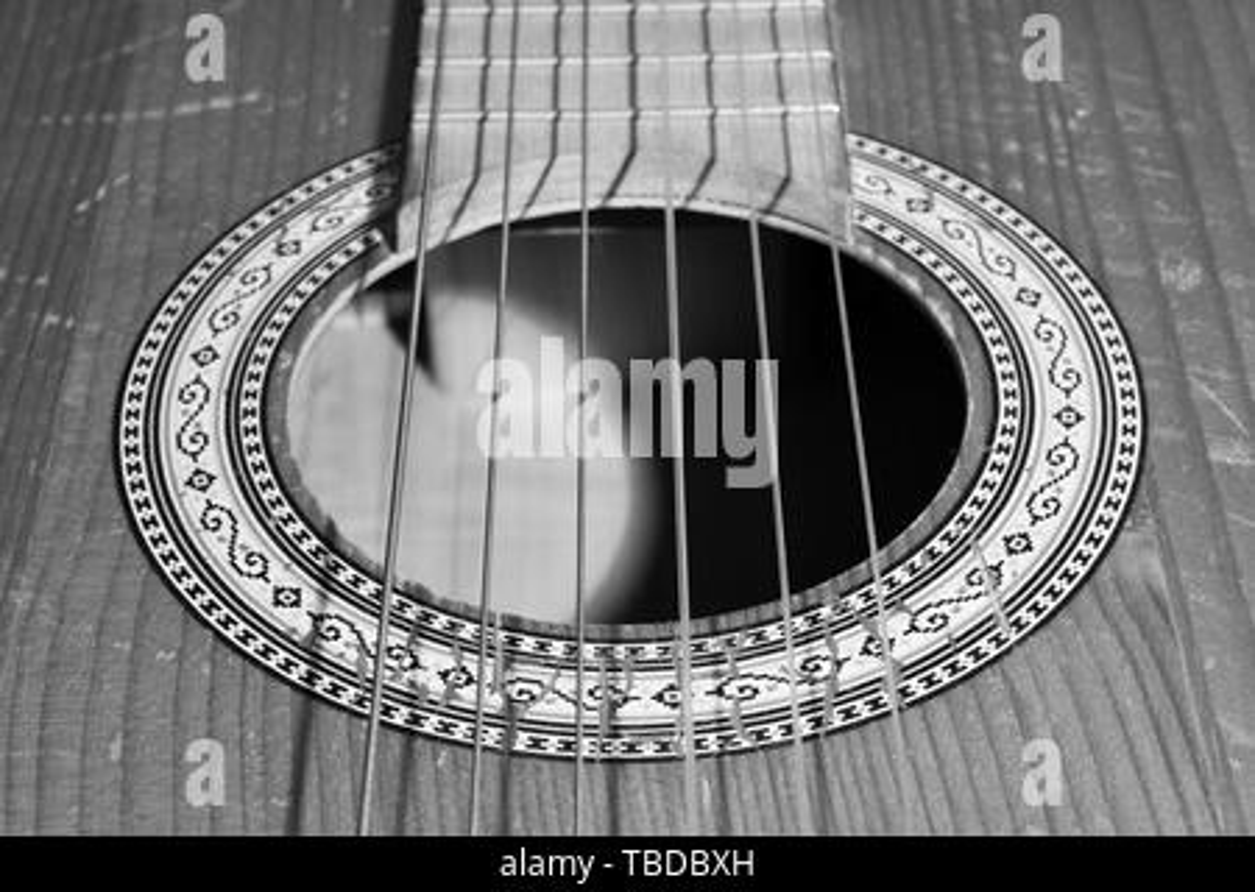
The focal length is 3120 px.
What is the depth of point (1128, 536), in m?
0.36
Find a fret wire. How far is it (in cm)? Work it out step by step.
Pixel: (620, 115)
Edge pixels: (414, 115), (838, 110)
Size in the image = sqrt((838 - 414)**2 + (115 - 110)**2) = 424 px
Physical size ~ 5.5 cm
Distance from the camera = focal length * physical size / size in the image = 3120 * 5.5 / 424 = 40.5 cm
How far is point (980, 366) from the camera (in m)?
0.38
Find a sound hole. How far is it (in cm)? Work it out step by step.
Pixel: (623, 419)
Edge pixels: (288, 430), (963, 408)
Size in the image = sqrt((963 - 288)**2 + (430 - 408)**2) = 675 px
Physical size ~ 9.4 cm
Distance from the camera = focal length * physical size / size in the image = 3120 * 9.4 / 675 = 43.4 cm
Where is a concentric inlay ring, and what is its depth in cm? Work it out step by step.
Pixel: (637, 681)
Edge pixels: (126, 497), (1130, 480)
Size in the image = sqrt((1130 - 126)**2 + (497 - 480)**2) = 1004 px
Physical size ~ 11.8 cm
Distance from the camera = focal length * physical size / size in the image = 3120 * 11.8 / 1004 = 36.7 cm
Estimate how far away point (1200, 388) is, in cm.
37.9
